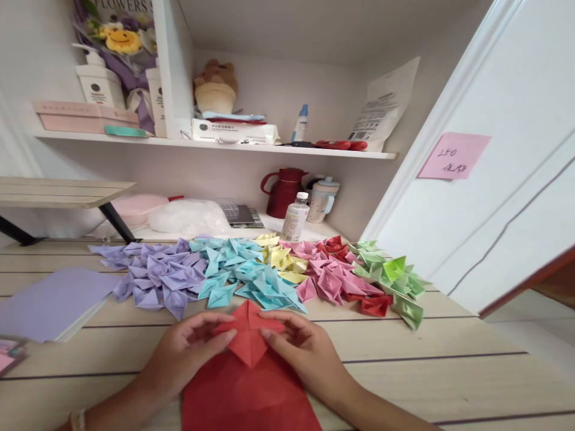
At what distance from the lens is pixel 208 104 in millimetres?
518

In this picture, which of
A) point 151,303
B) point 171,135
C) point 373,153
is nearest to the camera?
point 151,303

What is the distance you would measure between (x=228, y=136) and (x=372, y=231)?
59.0 cm

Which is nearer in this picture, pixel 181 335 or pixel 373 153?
pixel 181 335

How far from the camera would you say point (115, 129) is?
12.68 inches

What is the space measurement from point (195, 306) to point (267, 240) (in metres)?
0.256

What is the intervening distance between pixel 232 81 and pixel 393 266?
2.547 ft

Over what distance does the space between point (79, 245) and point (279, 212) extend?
658 mm

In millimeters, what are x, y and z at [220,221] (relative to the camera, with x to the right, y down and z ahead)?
(-217, 26, 588)

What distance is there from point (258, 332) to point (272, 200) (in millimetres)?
619

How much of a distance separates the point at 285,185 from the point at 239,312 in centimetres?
60.9

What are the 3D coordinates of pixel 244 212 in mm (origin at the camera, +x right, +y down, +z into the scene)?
(-182, -16, 789)

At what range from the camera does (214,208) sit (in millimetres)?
636

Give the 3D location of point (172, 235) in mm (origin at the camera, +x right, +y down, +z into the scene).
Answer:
(-361, 84, 541)

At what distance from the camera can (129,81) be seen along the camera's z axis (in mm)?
438

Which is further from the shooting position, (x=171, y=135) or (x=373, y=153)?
(x=373, y=153)

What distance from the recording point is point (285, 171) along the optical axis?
0.757 metres

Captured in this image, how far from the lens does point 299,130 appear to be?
2.100ft

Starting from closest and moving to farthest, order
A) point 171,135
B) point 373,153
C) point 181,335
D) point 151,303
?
point 181,335 < point 151,303 < point 171,135 < point 373,153

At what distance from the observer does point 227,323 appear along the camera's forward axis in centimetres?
25.2

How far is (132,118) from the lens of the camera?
0.399 m

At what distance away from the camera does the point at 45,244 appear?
387 mm
